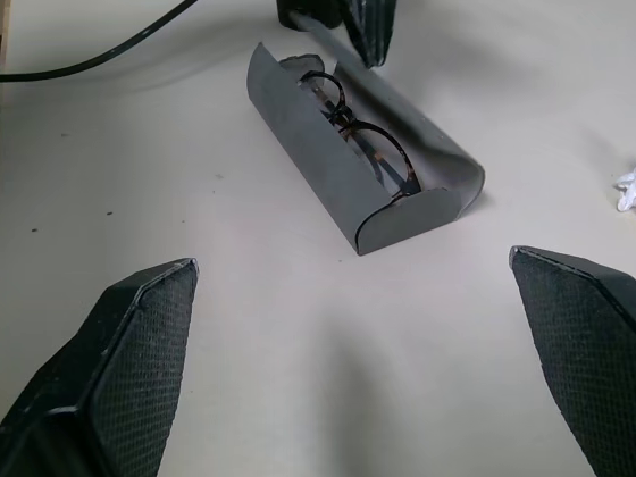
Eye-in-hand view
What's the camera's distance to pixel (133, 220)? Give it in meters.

0.227

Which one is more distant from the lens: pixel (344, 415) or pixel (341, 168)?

pixel (341, 168)

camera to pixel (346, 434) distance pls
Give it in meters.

0.153

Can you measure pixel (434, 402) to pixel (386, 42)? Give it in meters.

0.180

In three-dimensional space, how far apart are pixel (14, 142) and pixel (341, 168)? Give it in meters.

0.212

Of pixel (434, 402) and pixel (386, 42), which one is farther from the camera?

pixel (386, 42)

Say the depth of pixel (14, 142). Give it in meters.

0.275

